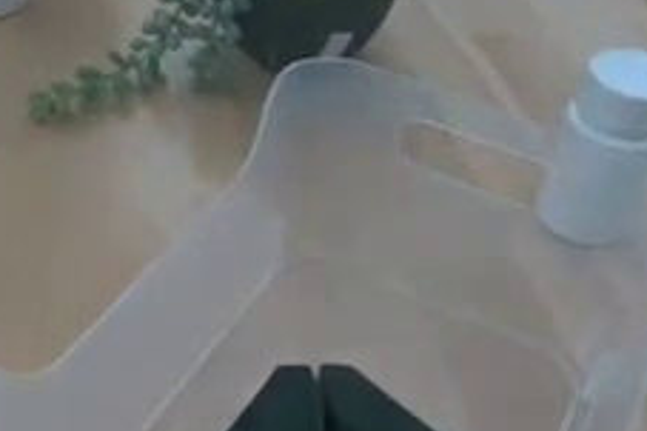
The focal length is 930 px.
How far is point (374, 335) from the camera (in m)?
0.337
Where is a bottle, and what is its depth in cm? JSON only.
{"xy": [622, 109], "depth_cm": 34.2}
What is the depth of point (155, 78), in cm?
44.9
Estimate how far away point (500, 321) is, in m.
0.346
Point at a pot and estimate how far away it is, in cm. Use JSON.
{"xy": [300, 15], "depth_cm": 42.2}
